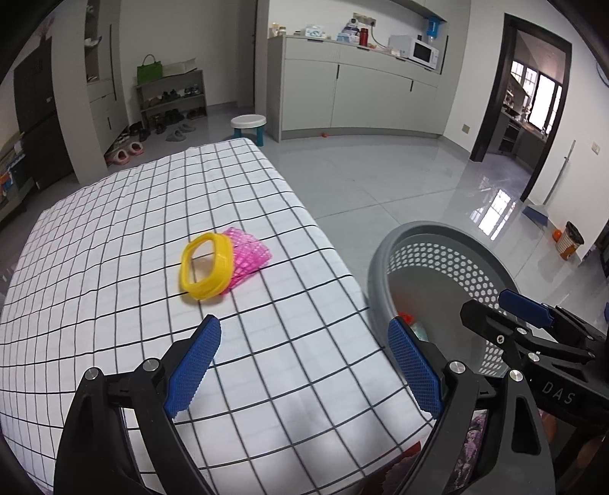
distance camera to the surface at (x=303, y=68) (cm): 120.9
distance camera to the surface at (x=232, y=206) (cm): 34.6
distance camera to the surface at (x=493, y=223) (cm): 117.7
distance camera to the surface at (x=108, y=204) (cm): 34.5
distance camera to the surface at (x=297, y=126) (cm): 156.2
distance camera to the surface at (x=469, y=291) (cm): 34.0
